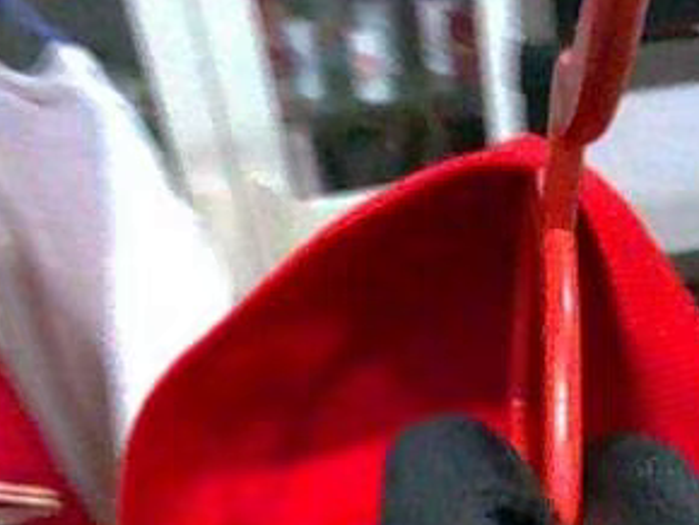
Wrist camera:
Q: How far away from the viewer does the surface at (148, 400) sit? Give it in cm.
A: 14
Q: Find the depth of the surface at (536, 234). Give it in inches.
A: 4
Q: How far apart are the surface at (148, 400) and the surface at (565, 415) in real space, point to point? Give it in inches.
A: 3
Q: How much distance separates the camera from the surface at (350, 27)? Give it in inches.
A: 41
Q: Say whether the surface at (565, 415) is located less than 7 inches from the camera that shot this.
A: Yep.
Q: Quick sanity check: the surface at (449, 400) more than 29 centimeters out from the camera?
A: Nope.
